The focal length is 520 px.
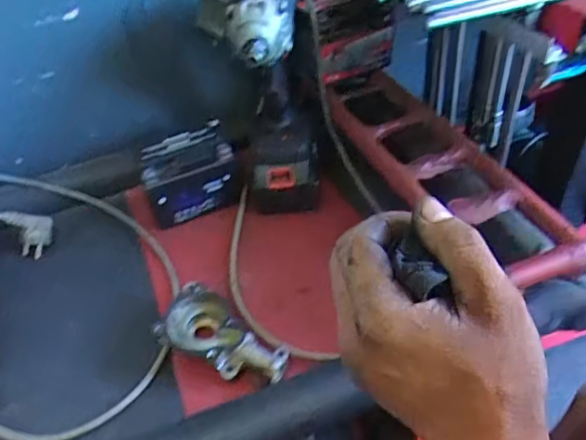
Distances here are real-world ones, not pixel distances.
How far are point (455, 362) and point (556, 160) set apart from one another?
40.7 centimetres

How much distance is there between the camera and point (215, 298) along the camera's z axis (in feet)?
1.64

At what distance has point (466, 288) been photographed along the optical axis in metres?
0.23

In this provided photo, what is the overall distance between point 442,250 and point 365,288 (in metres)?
0.04

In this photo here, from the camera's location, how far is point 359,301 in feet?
0.77

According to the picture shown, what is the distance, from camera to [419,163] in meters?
0.52

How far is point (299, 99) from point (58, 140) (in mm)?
309

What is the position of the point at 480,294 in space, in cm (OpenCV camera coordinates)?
(8.2, 3.3, 22.9)

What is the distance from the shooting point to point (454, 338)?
0.22m

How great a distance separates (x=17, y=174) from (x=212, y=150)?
0.839 feet

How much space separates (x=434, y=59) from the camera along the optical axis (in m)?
0.63

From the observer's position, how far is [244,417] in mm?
415

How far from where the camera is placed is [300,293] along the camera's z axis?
0.55 m

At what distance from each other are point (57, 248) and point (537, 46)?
22.33 inches

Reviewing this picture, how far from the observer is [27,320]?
1.815 feet

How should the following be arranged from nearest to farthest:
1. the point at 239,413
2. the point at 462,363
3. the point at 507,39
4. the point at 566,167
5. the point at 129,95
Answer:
the point at 462,363, the point at 239,413, the point at 507,39, the point at 566,167, the point at 129,95

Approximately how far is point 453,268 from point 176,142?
1.406 feet

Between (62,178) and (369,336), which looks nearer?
(369,336)

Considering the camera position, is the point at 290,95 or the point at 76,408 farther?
the point at 290,95

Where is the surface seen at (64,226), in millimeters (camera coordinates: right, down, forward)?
(-290, 8, 647)

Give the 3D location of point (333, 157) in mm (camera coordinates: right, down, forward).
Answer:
(46, -72, 600)

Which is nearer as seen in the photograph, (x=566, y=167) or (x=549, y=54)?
(x=549, y=54)

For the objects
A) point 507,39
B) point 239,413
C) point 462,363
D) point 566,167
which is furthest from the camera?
point 566,167
